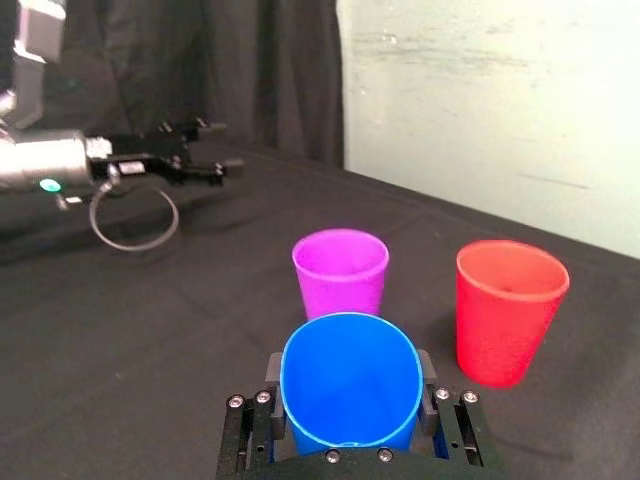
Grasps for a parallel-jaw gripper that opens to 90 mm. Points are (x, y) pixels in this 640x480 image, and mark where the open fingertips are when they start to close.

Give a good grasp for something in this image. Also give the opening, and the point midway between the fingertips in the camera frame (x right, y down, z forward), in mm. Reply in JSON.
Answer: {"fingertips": [[436, 289], [576, 324]], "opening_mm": 86, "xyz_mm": [116, 39, 256]}

